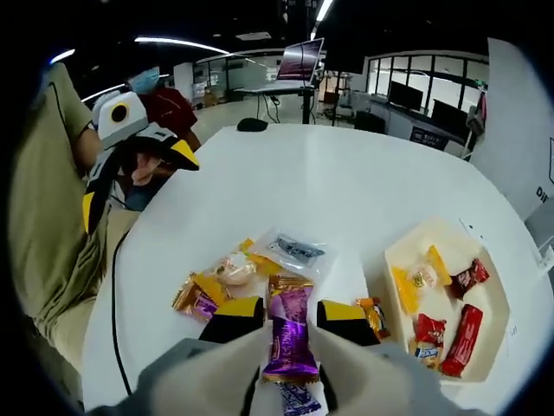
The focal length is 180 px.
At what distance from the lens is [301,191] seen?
0.869 feet

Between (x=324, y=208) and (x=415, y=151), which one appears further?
(x=415, y=151)

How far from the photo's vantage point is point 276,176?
0.29 m

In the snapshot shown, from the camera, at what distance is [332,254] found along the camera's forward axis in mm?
184

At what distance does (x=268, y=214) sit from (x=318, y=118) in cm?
395.5

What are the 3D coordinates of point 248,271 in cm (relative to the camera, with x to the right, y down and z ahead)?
(-3.3, 4.7, 14.9)

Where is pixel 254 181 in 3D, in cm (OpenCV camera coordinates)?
(-5.2, -5.6, 28.3)

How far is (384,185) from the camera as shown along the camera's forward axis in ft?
0.94

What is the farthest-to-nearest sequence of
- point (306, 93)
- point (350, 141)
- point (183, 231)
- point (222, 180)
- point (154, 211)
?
point (306, 93) → point (350, 141) → point (222, 180) → point (154, 211) → point (183, 231)

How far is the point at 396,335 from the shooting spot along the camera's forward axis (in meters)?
0.11

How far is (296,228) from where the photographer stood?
21.0 cm

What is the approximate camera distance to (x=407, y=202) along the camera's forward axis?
25.5 centimetres

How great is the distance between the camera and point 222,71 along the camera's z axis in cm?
375.5

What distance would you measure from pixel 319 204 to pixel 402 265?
0.13 metres

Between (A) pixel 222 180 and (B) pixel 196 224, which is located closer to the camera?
(B) pixel 196 224

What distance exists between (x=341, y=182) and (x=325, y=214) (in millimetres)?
88

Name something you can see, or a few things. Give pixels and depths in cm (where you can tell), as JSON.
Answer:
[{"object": "purple candy wrapper", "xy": [288, 333]}, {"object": "big white table", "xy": [346, 181], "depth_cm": 28.9}, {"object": "beige tray", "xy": [493, 300]}, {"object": "clear packet", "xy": [293, 251]}]

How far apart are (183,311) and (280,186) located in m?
0.21
